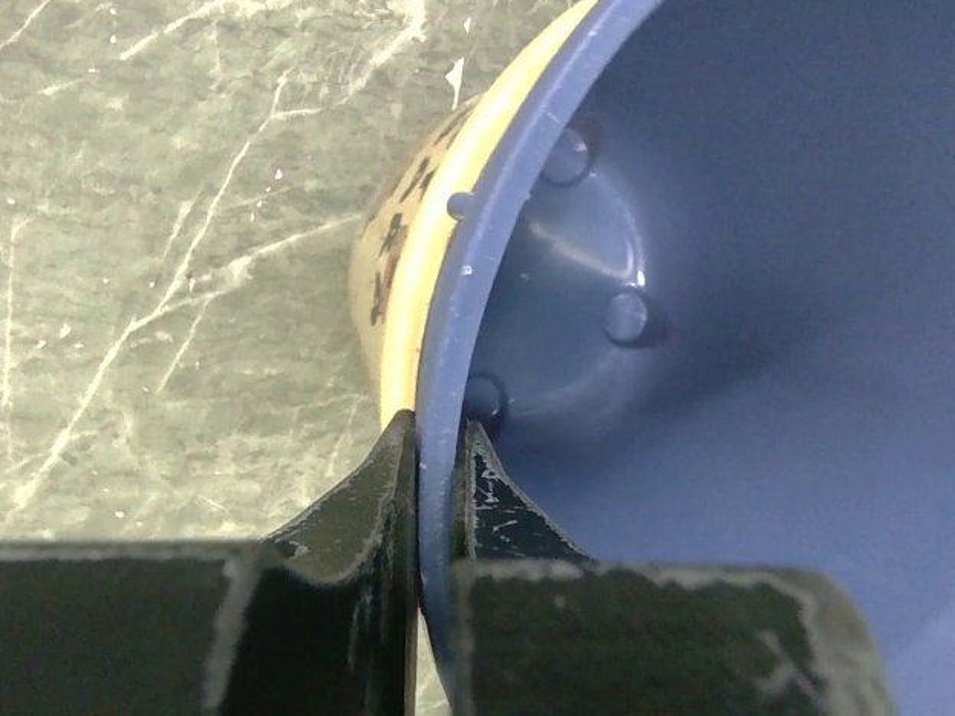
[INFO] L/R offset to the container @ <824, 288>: Right 0.133 m
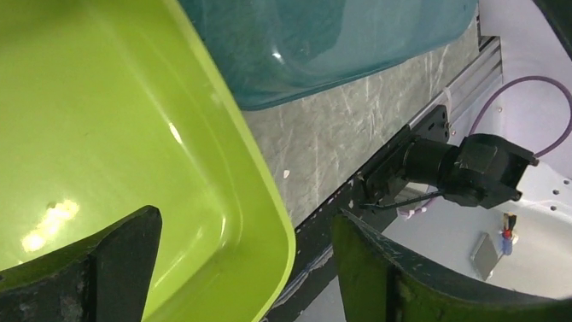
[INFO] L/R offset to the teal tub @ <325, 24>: Right 0.057 m
